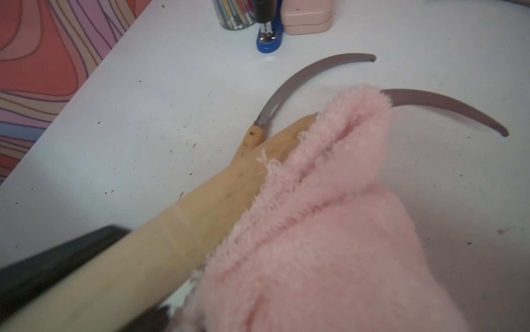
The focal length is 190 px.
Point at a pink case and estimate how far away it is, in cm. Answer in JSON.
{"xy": [306, 15], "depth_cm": 24.2}
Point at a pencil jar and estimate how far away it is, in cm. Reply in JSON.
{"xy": [234, 12], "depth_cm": 28.2}
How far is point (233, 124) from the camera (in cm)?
24.3
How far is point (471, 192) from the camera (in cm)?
16.1
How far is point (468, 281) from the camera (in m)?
0.144
